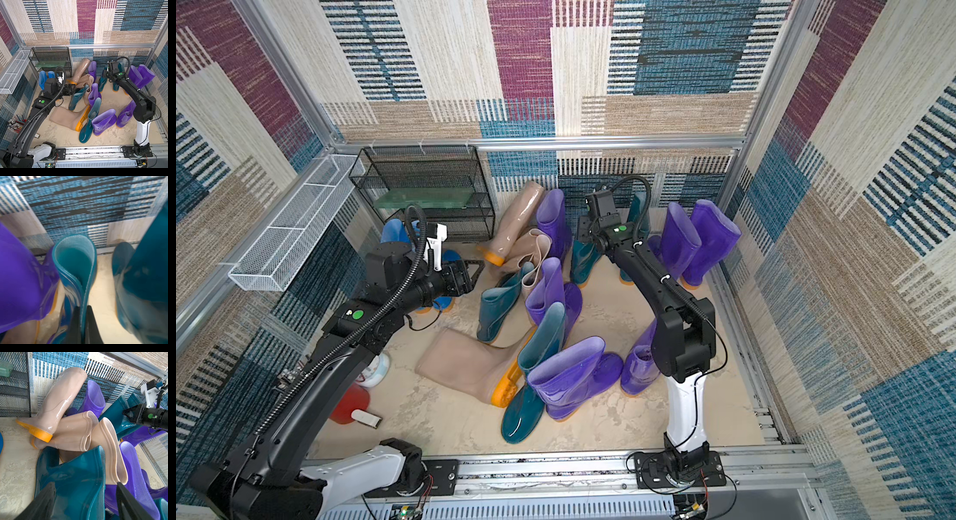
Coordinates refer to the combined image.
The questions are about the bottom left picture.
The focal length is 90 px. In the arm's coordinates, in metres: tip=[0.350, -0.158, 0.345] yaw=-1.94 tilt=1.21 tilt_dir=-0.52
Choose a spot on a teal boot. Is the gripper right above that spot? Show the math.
Teal boot: at (72, 468)
Spot straight below the gripper: (51, 510)
Error right in the picture ≈ 0.021 m
Error up in the picture ≈ 0.079 m
Picture right, in the arm's axes = (cos(yaw), sin(yaw)) = (cos(-1.94), sin(-1.94)) = (-0.361, -0.933)
Picture up, in the arm's axes = (-sin(yaw), cos(yaw)) = (0.933, -0.361)
Move = error right · picture right + error up · picture up = 0.021 · (-0.361, -0.933) + 0.079 · (0.933, -0.361) = (0.066, -0.048) m
Goal = tip + move = (0.350, -0.158) + (0.066, -0.048) = (0.416, -0.206) m
Length of the move = √(0.066² + (-0.048)²) = 0.082 m
Lined up (within 0.02 m)? 0.082 ≥ 0.02, so no
